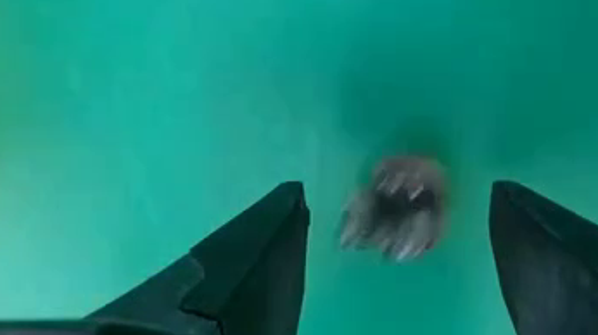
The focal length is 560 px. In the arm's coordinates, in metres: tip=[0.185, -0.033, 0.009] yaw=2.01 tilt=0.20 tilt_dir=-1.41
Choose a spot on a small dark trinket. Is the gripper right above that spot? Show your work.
Small dark trinket: pixel (394, 208)
Going straight down, the gripper lands at: (398, 206)
Offset right in the picture ≈ -0.001 m
Offset up in the picture ≈ 0.000 m
Picture right, in the arm's axes = (cos(yaw), sin(yaw)) = (cos(2.01), sin(2.01)) = (-0.425, 0.905)
Picture up, in the arm's axes = (-sin(yaw), cos(yaw)) = (-0.905, -0.425)
Move = offset right × picture right + offset up × picture up = -0.001 × (-0.425, 0.905) + 0.000 × (-0.905, -0.425) = (0.000, -0.001) m
Goal = tip + move = (0.185, -0.033) + (0.000, -0.001) = (0.185, -0.034) m
Distance to move = √(0.000² + (-0.001)²) = 0.001 m
Lined up (within 0.02 m)? 0.001 < 0.02, so yes
